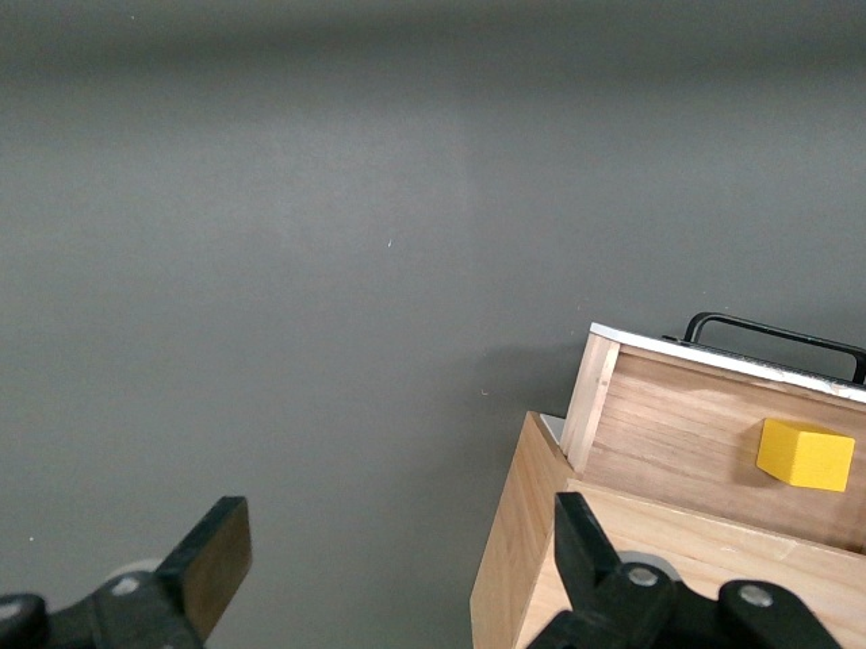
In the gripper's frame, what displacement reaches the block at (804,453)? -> right: 12.8 inches; down: 2.7 inches; forward: 11.0 inches
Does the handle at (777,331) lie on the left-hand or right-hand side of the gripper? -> right
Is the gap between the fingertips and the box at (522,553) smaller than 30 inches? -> yes
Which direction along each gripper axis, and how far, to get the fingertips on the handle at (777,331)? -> right: 12.3 inches; up: 1.4 inches; forward: 11.9 inches
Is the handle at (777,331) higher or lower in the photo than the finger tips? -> higher
